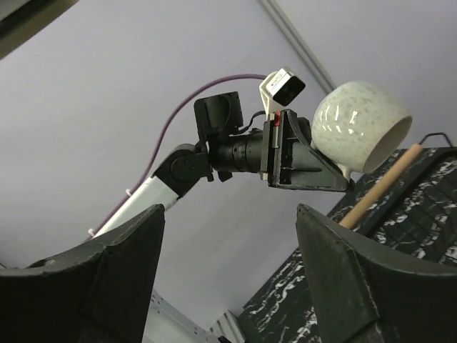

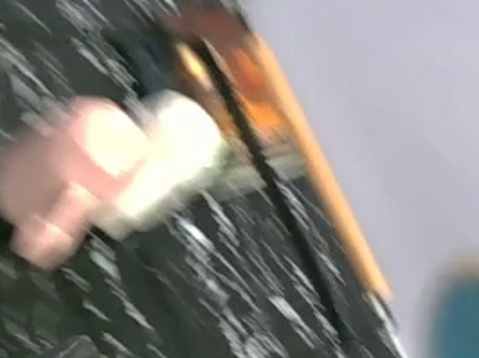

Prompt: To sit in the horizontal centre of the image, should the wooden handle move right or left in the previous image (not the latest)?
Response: left

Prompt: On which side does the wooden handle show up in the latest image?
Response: right

